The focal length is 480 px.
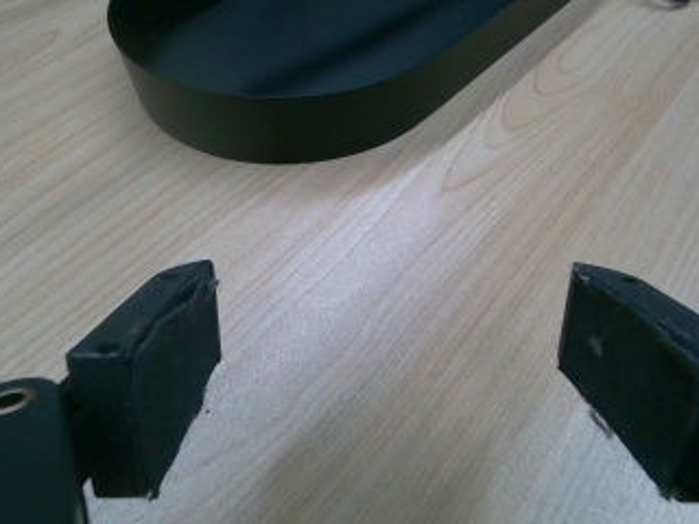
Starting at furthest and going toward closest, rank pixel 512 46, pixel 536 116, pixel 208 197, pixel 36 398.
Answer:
pixel 512 46, pixel 536 116, pixel 208 197, pixel 36 398

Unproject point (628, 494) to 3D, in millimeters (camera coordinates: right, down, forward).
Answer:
(68, 57, 116)

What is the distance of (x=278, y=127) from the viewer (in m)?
0.171

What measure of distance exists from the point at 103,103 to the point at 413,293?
16.4 centimetres

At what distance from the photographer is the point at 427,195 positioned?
0.574 feet

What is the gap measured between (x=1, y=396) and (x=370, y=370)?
0.300 feet

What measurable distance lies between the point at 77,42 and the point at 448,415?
252mm

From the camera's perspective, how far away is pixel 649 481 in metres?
0.117

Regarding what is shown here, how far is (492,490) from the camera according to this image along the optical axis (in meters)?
0.117

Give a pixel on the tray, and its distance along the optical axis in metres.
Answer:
(320, 99), 0.164 metres

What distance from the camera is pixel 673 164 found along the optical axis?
18.3cm

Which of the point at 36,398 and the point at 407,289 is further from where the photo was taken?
the point at 407,289

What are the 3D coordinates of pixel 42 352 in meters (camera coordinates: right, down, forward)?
(-0.092, 0.027, 0.140)

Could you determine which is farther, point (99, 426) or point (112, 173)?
point (112, 173)

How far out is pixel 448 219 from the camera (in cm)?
16.8

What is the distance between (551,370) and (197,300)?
0.332 feet

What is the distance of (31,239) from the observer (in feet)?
0.542

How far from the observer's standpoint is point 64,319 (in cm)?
14.6
